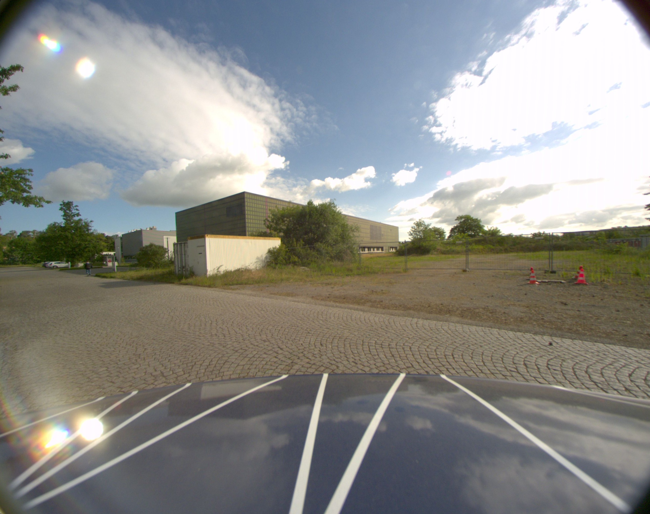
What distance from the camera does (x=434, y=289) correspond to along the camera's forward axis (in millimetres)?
8974

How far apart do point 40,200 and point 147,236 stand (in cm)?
5930

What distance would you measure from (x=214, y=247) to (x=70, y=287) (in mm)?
9125

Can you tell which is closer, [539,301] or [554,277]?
[539,301]

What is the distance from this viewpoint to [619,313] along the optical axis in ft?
17.5

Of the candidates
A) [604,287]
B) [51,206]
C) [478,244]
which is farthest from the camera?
[478,244]

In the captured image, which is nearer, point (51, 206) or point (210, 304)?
point (210, 304)

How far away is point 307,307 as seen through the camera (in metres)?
6.93

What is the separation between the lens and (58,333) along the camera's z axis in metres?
5.30

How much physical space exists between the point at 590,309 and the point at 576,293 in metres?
2.16

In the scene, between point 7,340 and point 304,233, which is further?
point 304,233

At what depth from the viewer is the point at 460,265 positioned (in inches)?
767

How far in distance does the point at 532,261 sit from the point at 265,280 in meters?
24.0

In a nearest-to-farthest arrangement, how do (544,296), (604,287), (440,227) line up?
(544,296) → (604,287) → (440,227)

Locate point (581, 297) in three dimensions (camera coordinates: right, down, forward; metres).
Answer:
(7.67, 1.14, 6.86)

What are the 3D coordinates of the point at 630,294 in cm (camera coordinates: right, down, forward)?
(926, 106, 695)

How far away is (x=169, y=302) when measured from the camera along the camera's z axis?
8.28 m

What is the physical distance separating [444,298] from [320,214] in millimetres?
16466

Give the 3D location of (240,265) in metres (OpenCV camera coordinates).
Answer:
(-5.90, 0.41, 15.63)

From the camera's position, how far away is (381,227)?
72.4 metres

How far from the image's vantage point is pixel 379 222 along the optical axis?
71063 mm

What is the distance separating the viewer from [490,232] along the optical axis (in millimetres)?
66584

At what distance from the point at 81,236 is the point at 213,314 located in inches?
2599
